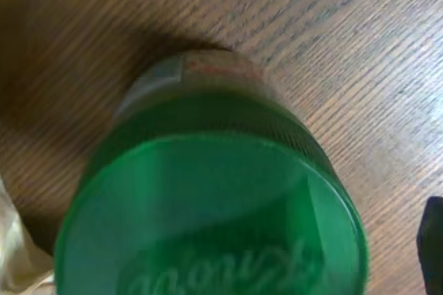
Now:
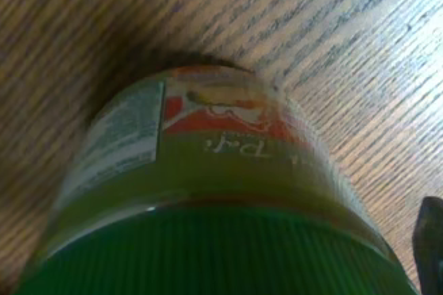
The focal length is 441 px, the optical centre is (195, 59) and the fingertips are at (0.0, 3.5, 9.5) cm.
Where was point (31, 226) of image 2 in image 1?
[78, 167]
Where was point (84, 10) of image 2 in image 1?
[130, 8]
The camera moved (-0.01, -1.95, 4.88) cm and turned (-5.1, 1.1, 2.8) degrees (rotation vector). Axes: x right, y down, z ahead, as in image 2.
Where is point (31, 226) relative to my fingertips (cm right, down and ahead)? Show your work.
Same point in image 1: (78, 167)
Lens distortion: small
Without the rotation = (78, 167) rotated by (5.1, -1.1, -2.8) degrees = (76, 132)
Parallax in y = 132 - 226 = -94 px
Pixels from centre = 132 - 59 = 73 px
Depth = (focal length · move down - pixels from centre · move ahead) / parallax = (441 · (-1.95) - 73 · 4.88) / (-94) = (-859.95 - 356.24) / (-94) = -1216.19 / (-94) = 12.9 cm
Right of the camera = (x - centre x) · depth / focal length = (31 - 195) · 12.9 / 441 = -4.8 cm
Down from the camera = (y - centre y) · depth / focal length = (226 - 59) · 12.9 / 441 = 4.9 cm
From the fingertips = (right, down, depth) - fingertips = (-4.8, 4.9, 12.9) - (0.0, 3.5, 9.5) = (-4.8, 1.4, 3.4) cm
Between the fingers? no
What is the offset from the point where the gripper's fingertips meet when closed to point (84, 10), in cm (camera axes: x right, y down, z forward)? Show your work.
Same point in image 1: (130, 8)
Lens distortion: small
Without the rotation = (130, 8) rotated by (5.1, -1.1, -2.8) degrees = (117, -29)
Parallax in y = -29 - 10 = -39 px
Pixels from centre = -29 - 59 = -88 px
Depth = (focal length · move down - pixels from centre · move ahead) / parallax = (441 · (-1.95) - (-88) · 4.88) / (-39) = (-859.95 - (-429.44)) / (-39) = -430.51 / (-39) = 11.0 cm
Right of the camera = (x - centre x) · depth / focal length = (84 - 195) · 11.0 / 441 = -2.8 cm
Down from the camera = (y - centre y) · depth / focal length = (10 - 59) · 11.0 / 441 = -1.2 cm
From the fingertips = (right, down, depth) - fingertips = (-2.8, -1.2, 11.0) - (0.0, 3.5, 9.5) = (-2.8, -4.7, 1.5) cm
Between the fingers? no
